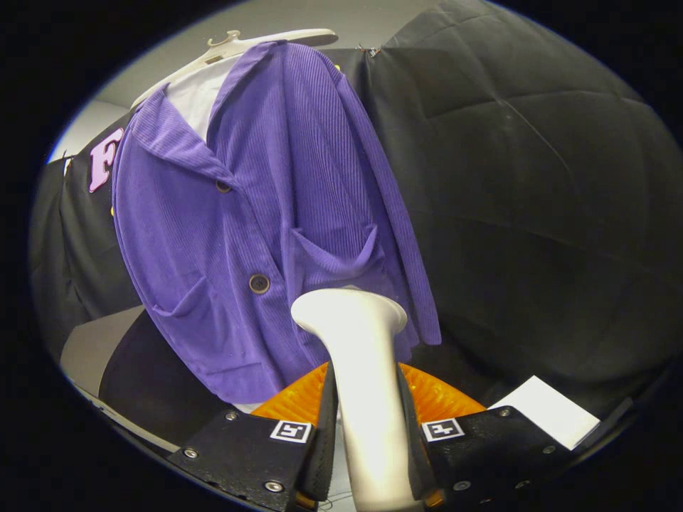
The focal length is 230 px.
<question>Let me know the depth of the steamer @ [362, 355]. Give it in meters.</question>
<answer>0.117 meters</answer>
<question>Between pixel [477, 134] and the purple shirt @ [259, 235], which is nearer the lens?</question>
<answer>The purple shirt @ [259, 235]</answer>
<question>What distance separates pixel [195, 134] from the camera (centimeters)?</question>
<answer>16.7 centimeters</answer>
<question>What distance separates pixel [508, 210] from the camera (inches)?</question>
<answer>15.7 inches</answer>
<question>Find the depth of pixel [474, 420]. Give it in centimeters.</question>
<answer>5.2 centimeters</answer>
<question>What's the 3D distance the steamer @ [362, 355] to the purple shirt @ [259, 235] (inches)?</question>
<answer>5.4 inches</answer>
